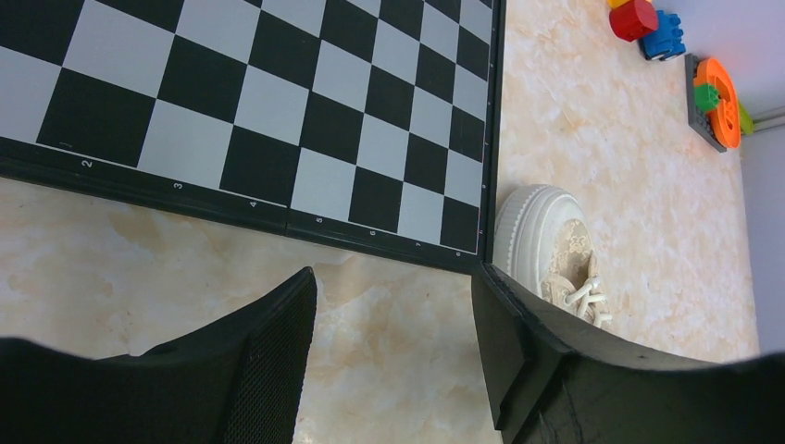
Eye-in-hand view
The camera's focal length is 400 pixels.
Operator: How far is the shoe from me, looking through this camera? Answer in meters. Leave out the unit.
Robot: 0.292
Operator: Hey, is the chessboard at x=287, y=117 within 0.3 m of your fingertips right now? Write 1 for yes and 0 for no.
Robot: 1
Operator: am i left of the shoe
Write 1 for yes and 0 for no.
Robot: 1
